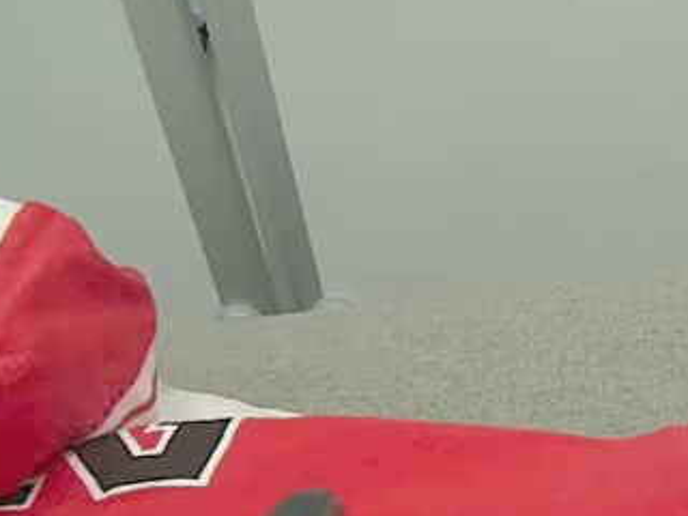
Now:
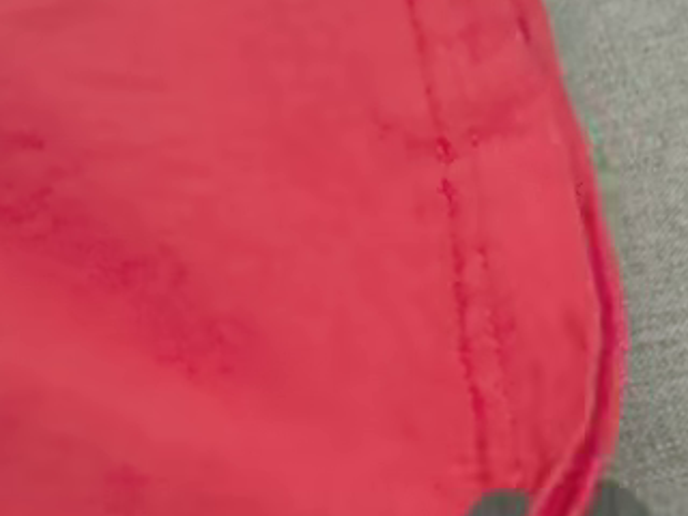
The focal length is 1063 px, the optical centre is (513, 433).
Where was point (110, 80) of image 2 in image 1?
out of view
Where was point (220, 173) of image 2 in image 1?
out of view
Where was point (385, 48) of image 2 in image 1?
out of view
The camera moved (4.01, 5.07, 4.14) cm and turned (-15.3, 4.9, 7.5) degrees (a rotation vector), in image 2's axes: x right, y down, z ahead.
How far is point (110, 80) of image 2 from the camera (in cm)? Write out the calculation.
Match in image 1: out of view, so can't triangulate
Estimated depth ~ 16.8 cm
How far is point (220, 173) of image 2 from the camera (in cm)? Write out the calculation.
Match in image 1: out of view, so can't triangulate
Estimated depth ~ 15.9 cm
